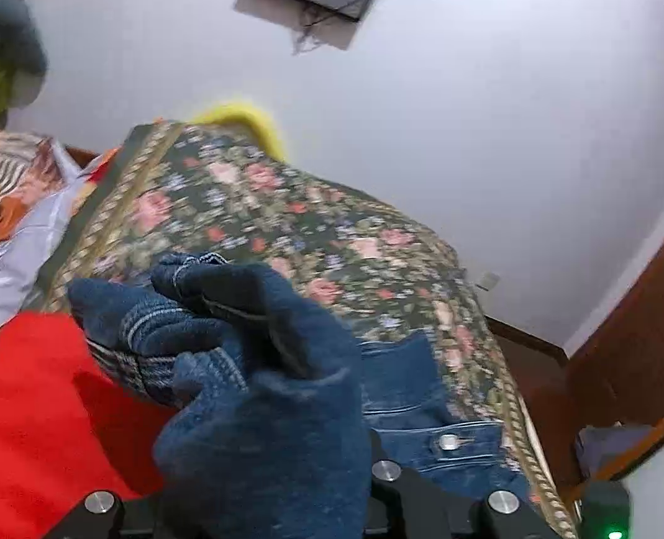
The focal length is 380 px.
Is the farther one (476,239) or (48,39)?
(476,239)

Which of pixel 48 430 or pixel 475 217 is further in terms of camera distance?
pixel 475 217

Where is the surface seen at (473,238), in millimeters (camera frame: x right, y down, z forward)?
(558, -130, 1430)

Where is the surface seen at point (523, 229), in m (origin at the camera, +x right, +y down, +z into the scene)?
(0.788, -0.176, 1.420)

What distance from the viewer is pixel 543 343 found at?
6.002ft

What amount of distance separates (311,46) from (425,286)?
2.835 feet

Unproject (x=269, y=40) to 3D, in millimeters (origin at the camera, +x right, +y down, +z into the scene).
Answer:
(-173, -704, 1003)

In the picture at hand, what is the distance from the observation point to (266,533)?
53 mm

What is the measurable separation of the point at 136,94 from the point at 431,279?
107.5 centimetres

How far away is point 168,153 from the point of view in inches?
18.11

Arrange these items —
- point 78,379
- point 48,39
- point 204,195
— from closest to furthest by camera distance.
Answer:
point 78,379, point 204,195, point 48,39

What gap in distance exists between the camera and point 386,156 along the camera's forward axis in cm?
123.8

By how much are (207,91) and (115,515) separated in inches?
48.50

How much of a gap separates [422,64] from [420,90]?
0.090 m

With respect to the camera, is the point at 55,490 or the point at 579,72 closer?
the point at 55,490

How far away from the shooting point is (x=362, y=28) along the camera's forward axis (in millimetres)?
1000

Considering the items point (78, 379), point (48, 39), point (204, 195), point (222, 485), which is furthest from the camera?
point (48, 39)

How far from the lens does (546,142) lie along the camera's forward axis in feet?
3.985

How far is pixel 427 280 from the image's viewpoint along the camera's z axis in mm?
590

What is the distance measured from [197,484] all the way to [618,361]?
2178 mm

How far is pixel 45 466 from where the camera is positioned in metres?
0.151

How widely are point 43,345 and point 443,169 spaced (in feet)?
4.205

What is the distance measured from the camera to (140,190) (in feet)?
1.346
